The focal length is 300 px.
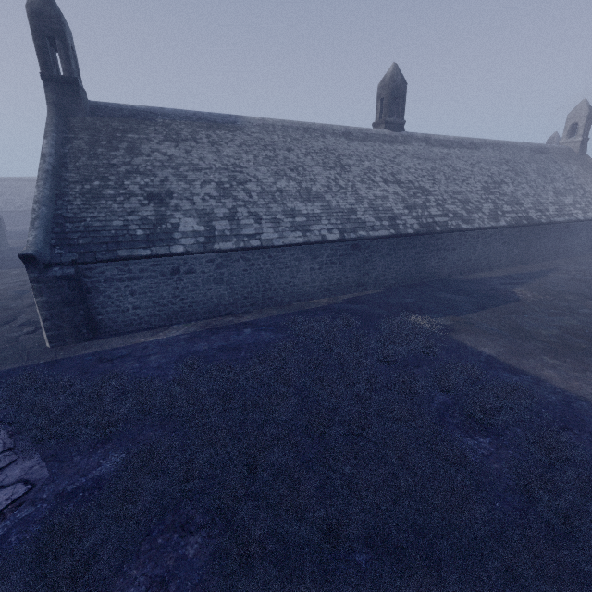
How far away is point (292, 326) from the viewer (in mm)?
11000

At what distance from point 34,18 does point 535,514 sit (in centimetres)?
2163

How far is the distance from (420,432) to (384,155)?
1800 cm

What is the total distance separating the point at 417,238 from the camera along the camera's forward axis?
634 inches

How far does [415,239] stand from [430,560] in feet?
47.7

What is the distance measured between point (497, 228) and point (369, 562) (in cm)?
1997

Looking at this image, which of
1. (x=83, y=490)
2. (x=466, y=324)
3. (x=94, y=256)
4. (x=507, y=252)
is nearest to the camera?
(x=83, y=490)

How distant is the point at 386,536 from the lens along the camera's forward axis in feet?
14.0

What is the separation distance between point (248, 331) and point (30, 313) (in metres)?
10.3

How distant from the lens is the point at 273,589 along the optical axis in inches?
135

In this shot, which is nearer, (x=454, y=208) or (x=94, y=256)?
(x=94, y=256)

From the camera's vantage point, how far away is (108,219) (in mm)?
11008

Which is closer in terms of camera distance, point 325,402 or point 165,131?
point 325,402

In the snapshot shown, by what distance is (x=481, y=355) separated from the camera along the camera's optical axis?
366 inches

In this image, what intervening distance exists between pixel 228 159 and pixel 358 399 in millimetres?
12719

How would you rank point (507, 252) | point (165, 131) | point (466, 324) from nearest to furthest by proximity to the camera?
point (466, 324) → point (165, 131) → point (507, 252)

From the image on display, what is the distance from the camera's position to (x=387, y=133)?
20609 millimetres

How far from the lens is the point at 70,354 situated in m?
9.70

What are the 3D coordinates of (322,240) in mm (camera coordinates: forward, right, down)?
(13516, 1204, -2555)

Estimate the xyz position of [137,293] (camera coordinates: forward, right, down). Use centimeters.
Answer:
(1112, -596, -9)

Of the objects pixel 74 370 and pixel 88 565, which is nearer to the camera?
pixel 88 565

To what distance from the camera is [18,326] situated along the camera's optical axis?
11.9m

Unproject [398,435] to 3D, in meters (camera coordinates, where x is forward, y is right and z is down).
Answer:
(5.89, 2.03, 2.77)
